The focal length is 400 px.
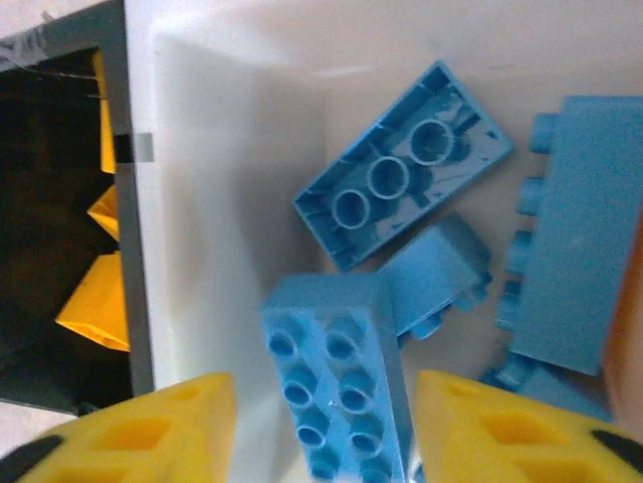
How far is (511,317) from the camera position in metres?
0.10

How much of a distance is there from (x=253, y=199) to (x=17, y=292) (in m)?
0.13

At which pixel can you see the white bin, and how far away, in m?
[222,201], 0.109 m

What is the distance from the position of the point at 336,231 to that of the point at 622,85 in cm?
9.2

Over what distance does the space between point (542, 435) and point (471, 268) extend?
4.5 centimetres

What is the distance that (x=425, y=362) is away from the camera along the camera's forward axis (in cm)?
15.0

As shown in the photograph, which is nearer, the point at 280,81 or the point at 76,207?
the point at 280,81

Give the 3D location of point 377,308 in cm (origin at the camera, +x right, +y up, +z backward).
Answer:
(1.5, -1.6, -9.9)

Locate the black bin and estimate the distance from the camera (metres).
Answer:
(50,201), 0.183 metres

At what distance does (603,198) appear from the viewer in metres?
0.09

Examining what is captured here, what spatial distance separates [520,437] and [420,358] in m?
0.08

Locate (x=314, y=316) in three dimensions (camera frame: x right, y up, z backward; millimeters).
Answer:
(0, -18, -99)

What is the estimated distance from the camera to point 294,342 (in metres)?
0.10

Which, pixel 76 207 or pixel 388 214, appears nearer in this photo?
pixel 388 214

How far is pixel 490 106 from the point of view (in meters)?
0.12

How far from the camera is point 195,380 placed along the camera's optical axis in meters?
0.08

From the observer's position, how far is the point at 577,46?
4.24 inches

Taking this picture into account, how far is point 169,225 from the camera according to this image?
0.313 feet

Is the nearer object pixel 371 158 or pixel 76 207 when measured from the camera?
pixel 371 158
